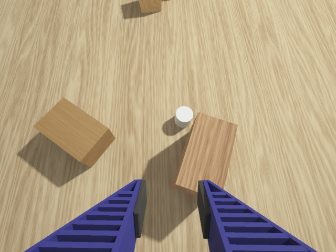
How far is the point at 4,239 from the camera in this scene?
18.0 cm

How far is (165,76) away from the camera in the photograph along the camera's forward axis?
0.256 m

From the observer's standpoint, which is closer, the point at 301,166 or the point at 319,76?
the point at 301,166

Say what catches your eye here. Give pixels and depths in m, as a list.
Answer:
- block (205,153): 0.162 m
- cap (183,116): 0.215 m

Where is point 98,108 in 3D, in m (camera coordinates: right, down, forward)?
(-0.086, -0.022, 0.234)

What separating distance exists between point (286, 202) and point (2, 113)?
34.0 cm

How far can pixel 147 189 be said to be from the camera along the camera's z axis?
0.202 meters

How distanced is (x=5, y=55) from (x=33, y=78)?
5.8 centimetres

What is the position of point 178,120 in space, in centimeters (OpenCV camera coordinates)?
(1.2, -0.6, 21.6)

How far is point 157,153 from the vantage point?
216 mm

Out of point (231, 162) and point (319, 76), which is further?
point (319, 76)

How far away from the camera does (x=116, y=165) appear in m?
0.210

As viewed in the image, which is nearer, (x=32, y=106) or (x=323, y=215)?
(x=323, y=215)

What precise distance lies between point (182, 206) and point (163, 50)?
0.681 feet

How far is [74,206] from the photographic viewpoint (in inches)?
7.58

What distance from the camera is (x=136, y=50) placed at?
0.883 feet

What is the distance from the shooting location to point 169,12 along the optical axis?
0.301 metres

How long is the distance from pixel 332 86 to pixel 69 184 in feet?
1.179
